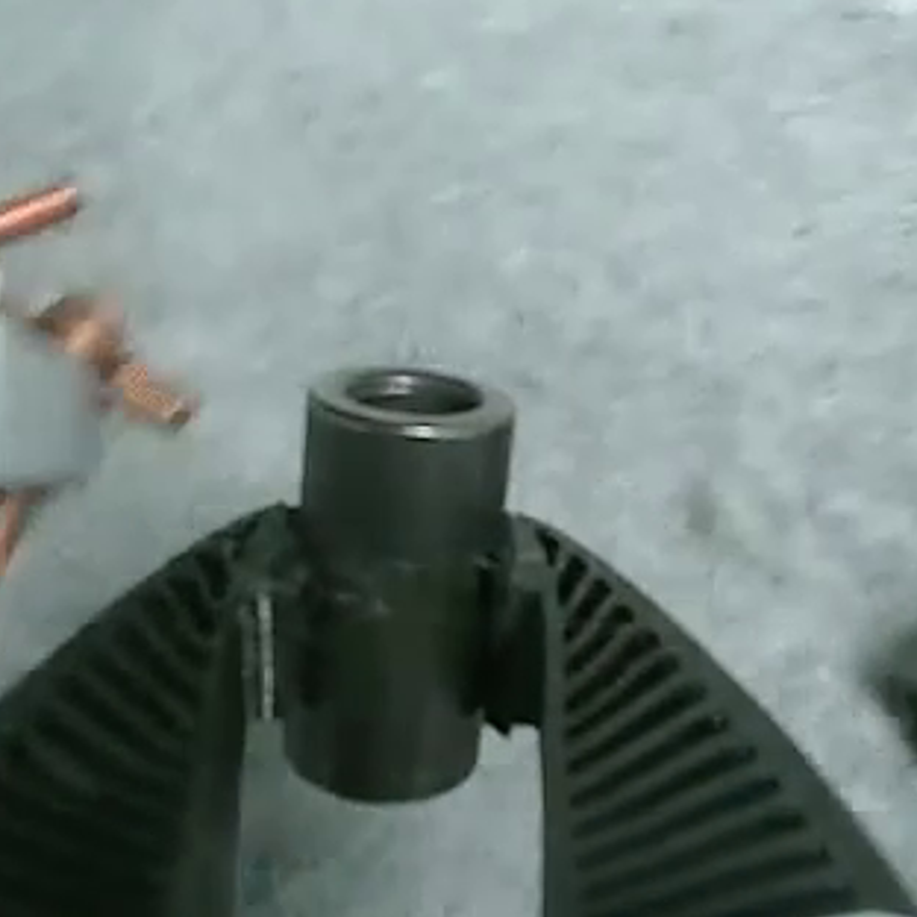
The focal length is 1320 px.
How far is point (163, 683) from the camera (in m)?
0.099
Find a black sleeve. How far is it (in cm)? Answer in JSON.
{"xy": [404, 474], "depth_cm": 11.1}
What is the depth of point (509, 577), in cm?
11.5
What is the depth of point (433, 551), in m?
0.113
